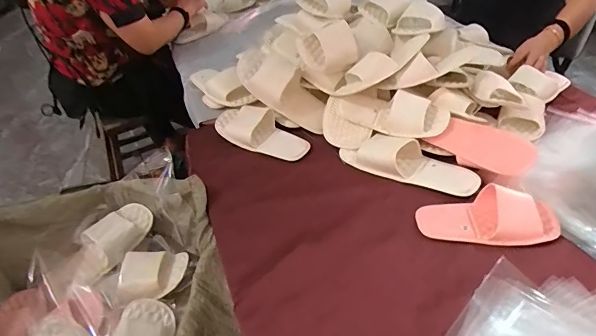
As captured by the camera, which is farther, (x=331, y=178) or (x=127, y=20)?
(x=127, y=20)

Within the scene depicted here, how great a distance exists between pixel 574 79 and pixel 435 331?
7.980ft

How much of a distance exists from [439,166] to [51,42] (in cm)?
113.6

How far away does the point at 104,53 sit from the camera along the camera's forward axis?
44.99 inches

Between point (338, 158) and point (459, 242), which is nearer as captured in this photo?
point (459, 242)

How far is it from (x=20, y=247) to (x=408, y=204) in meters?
0.744

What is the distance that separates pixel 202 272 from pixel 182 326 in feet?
0.309

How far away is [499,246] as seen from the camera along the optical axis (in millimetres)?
648

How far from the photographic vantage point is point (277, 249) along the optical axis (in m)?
0.653

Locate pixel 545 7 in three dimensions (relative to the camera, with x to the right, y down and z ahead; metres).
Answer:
(0.888, -0.574, 1.418)

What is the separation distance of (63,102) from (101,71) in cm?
25.5

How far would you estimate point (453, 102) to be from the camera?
2.861 feet

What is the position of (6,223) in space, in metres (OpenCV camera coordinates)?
(-0.536, 0.103, 0.727)

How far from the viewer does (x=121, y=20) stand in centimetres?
110.3

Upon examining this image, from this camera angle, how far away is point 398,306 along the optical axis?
574mm

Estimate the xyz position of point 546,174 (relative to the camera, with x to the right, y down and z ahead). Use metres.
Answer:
(0.479, 0.012, 0.762)

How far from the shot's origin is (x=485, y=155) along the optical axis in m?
0.810

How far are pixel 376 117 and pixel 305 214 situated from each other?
0.290 meters

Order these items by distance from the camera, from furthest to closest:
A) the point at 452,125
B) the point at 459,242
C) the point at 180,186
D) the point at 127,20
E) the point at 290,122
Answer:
the point at 127,20 → the point at 290,122 → the point at 452,125 → the point at 180,186 → the point at 459,242

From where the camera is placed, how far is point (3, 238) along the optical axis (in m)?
0.732

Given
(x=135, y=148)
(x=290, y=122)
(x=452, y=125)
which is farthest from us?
(x=135, y=148)

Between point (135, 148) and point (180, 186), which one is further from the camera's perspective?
point (135, 148)

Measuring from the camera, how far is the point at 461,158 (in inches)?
32.13
